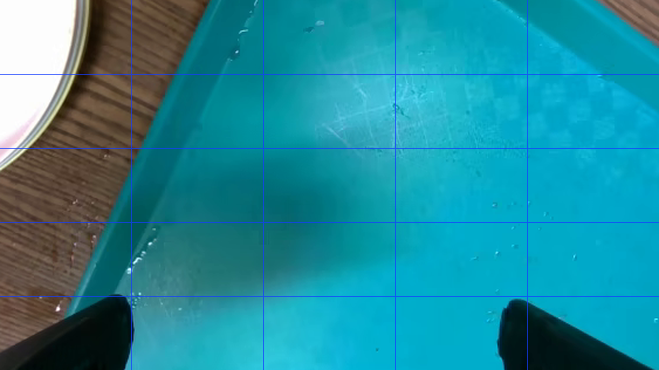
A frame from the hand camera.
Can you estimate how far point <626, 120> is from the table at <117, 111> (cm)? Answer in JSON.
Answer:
{"answer_cm": 25.6}
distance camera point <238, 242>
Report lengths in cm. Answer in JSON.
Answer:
{"answer_cm": 19.0}
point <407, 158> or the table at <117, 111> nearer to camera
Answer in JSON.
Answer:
{"answer": "table at <117, 111>"}
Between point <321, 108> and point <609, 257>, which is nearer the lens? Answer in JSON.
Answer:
{"answer": "point <321, 108>"}
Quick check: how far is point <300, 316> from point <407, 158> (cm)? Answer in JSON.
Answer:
{"answer_cm": 10.2}
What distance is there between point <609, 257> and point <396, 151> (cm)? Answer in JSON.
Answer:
{"answer_cm": 14.6}
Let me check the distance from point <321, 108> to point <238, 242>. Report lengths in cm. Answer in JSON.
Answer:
{"answer_cm": 7.8}
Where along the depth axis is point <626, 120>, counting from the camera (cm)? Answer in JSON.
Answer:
{"answer_cm": 20.4}
